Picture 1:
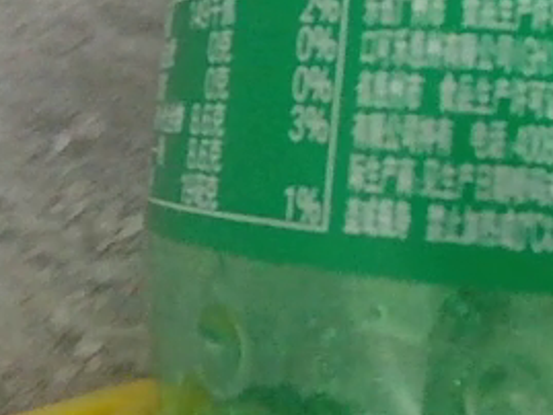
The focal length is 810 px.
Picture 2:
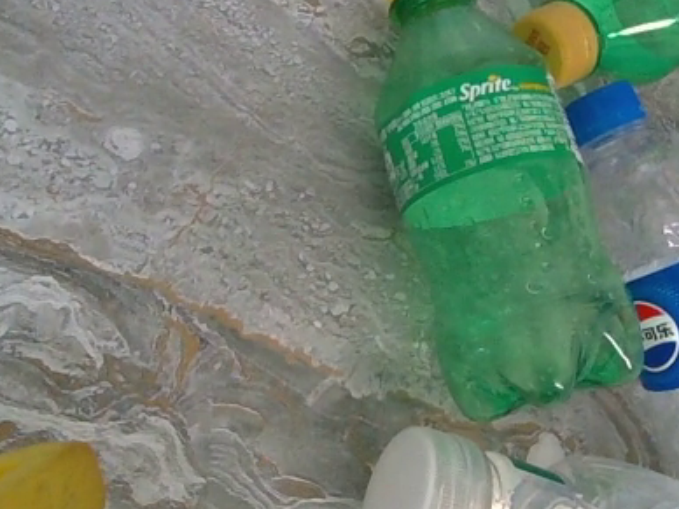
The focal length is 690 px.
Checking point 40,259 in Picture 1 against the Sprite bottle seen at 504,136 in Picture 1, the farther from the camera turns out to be point 40,259 in Picture 1.
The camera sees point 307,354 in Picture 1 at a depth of 5 cm.
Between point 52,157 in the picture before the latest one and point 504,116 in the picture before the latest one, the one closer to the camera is point 504,116 in the picture before the latest one.
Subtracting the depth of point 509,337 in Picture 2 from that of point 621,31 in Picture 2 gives 5 cm.
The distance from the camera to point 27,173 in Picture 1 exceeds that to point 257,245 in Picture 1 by 4 cm.
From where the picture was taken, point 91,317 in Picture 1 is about 10 cm away.
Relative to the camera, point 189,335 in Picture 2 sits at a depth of 21 cm.
